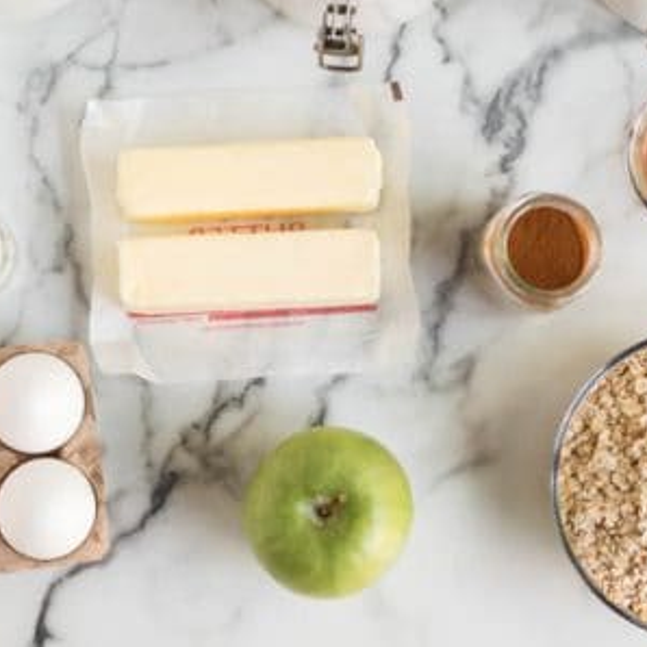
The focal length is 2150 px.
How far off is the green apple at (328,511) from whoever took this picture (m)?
around 0.93 m
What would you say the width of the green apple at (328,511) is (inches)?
around 3 in
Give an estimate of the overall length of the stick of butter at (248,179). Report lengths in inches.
around 5 in
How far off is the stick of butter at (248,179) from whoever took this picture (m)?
around 0.96 m
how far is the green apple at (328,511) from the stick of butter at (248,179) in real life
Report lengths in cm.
around 15 cm
